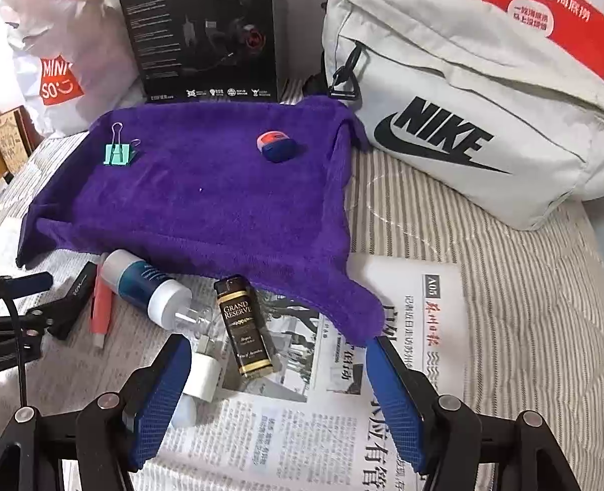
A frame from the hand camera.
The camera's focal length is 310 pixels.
What distance separates the spot at pixel (390, 178) from the spot at pixel (30, 349)? (in cm) Just the number.
Answer: 35.5
Distance of the spot at pixel (30, 349) from camera < 7 cm? Return a boolean.
Answer: false
What is the distance between the spot at pixel (404, 115) and the spot at pixel (506, 268), measured point to point? (in cm) Just the number.
Answer: 17.9
More than 40 cm between the camera and the spot at pixel (373, 318)? Return a boolean.
Answer: false
How far is the spot at pixel (506, 268) from where the picture was taken? (in cm) Just the number.
Answer: 25.4
Report the point-to-point distance between the spot at pixel (397, 157) and the spot at pixel (226, 138). (in cm) Just the number.
Answer: 19.9
depth of the spot at pixel (226, 138)
(in cm) Just the number.
Answer: 34.5
